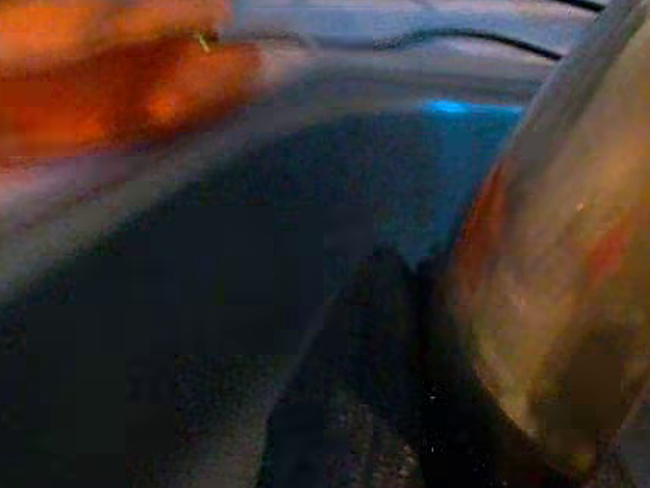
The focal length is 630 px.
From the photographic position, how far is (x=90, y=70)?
1.043 ft

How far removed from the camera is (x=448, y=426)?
6.5cm

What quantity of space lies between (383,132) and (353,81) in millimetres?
51

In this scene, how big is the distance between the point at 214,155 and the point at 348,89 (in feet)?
0.384

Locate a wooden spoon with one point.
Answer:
(607, 200)

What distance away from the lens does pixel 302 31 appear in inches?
19.91

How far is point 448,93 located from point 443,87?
0.011 meters

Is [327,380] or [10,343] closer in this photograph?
[327,380]

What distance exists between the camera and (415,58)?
0.444 metres

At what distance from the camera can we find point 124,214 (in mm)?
292

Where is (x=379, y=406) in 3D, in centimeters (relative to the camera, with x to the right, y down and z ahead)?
(0.5, 1.6, 6.2)

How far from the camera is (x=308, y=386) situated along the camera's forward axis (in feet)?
0.217

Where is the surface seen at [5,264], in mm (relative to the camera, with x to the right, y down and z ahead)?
(-125, 8, 251)

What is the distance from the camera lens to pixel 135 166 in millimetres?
324

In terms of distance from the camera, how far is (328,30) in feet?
1.619

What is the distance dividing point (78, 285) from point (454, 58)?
0.299 metres

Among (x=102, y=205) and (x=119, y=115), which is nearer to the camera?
(x=102, y=205)

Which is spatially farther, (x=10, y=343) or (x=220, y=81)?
(x=220, y=81)
